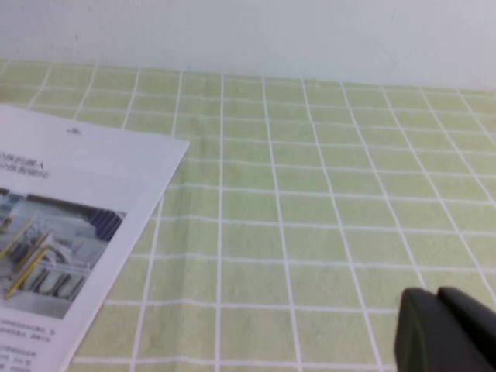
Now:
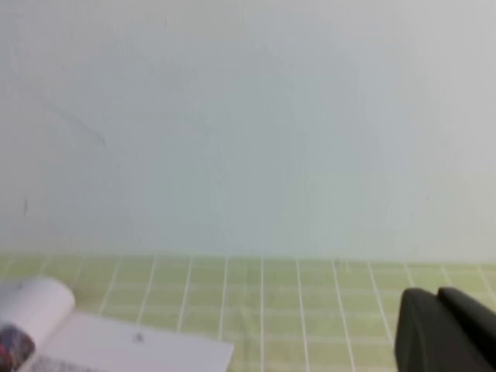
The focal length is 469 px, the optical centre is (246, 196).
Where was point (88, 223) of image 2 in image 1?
[14, 19]
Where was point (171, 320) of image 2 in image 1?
[115, 119]
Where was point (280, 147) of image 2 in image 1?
out of view
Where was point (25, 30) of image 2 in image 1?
out of view
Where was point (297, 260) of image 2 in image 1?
[263, 79]
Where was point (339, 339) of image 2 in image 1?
[307, 143]
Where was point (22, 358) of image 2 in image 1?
out of view
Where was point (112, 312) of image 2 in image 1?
[43, 109]
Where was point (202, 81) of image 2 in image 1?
out of view
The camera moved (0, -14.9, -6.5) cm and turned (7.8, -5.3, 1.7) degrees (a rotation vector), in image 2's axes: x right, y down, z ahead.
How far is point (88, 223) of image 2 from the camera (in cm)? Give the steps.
Match in image 1: (14, 19)
Lens distortion: small
Without the rotation = (14, 19) rotated by (-7.8, 5.3, -1.7) degrees = (70, 100)
Parallax in y = 100 - 223 = -123 px
Pixels from centre = 100 - 196 = -96 px
Depth = (focal length * move down - pixels from centre * move ahead) / parallax = (469 * (-14.9) - (-96) * (-6.5)) / (-123) = (-6988.1 - 624) / (-123) = -7612.1 / (-123) = 61.9 cm
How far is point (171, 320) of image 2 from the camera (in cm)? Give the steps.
Match in image 1: (115, 119)
Lens distortion: small
Without the rotation = (115, 119) rotated by (-7.8, 5.3, -1.7) degrees = (161, 188)
Parallax in y = 188 - 320 = -132 px
Pixels from centre = 188 - 196 = -8 px
Depth = (focal length * move down - pixels from centre * move ahead) / parallax = (469 * (-14.9) - (-8) * (-6.5)) / (-132) = (-6988.1 - 52) / (-132) = -7040.1 / (-132) = 53.3 cm
